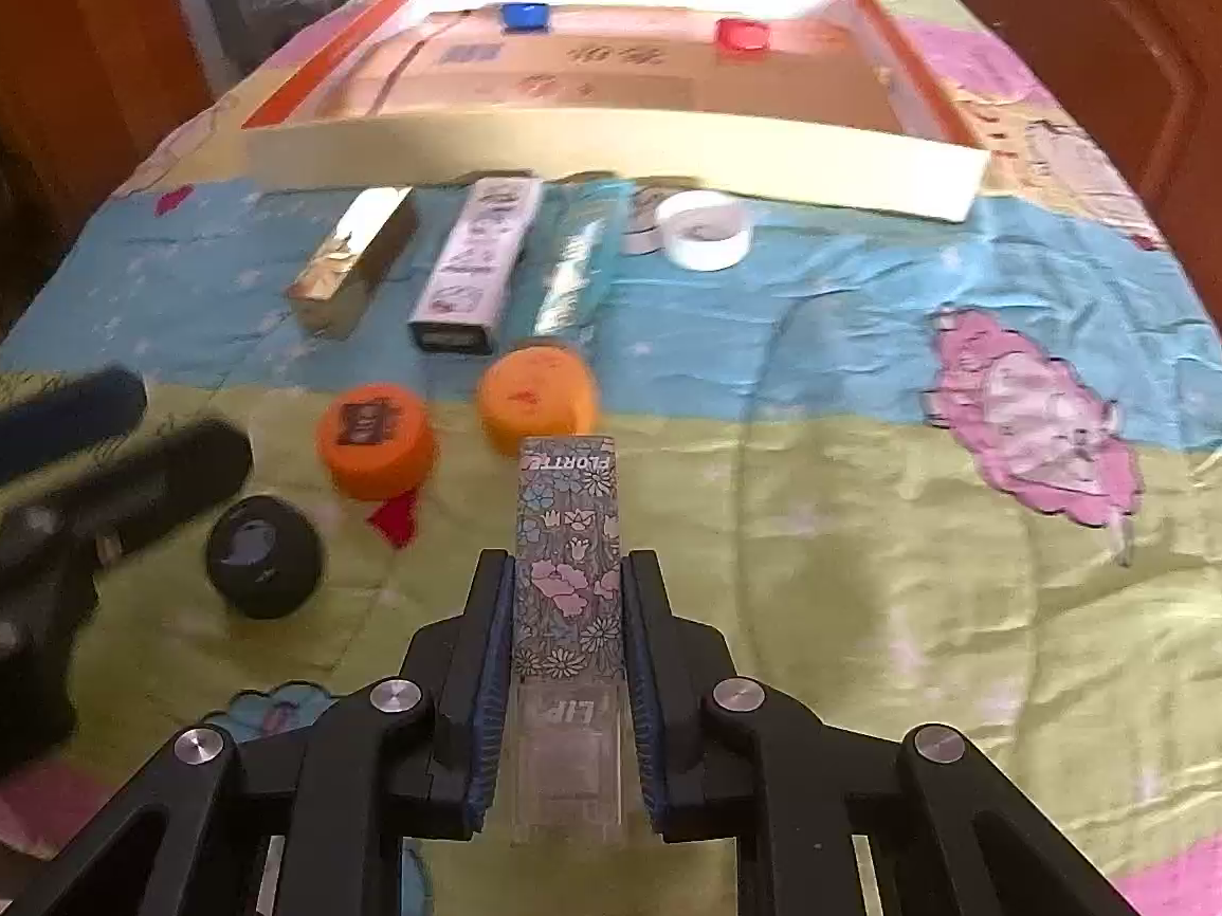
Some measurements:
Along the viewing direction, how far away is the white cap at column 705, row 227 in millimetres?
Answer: 205 mm
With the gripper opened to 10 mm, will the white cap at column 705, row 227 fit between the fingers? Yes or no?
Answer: no
